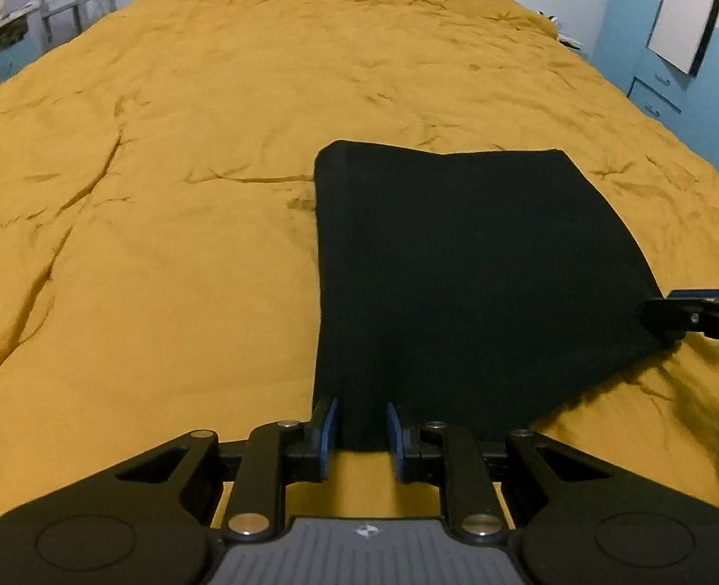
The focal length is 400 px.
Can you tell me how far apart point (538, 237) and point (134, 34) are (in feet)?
2.91

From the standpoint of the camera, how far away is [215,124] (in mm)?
342

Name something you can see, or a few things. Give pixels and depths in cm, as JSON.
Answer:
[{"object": "yellow cloth blanket", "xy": [152, 226], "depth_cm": 22.3}]

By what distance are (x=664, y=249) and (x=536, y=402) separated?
20.6 centimetres

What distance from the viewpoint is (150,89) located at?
0.42 m

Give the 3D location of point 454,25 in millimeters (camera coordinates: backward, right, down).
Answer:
(-789, 229, -648)

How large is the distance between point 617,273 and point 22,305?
1.088ft

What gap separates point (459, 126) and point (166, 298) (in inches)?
12.61

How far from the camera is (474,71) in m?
0.52

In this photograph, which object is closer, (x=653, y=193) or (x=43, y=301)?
(x=43, y=301)

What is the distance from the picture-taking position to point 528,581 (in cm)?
4.3

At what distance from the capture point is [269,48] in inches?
21.25

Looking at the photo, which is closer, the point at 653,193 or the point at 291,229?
the point at 291,229

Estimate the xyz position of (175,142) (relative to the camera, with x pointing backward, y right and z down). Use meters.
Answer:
(-0.319, -0.167, -0.138)

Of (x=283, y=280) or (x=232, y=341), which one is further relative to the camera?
(x=283, y=280)

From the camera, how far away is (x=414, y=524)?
0.06 m

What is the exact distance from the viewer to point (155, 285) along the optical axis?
18.1cm

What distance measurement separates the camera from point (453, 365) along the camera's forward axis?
0.509ft
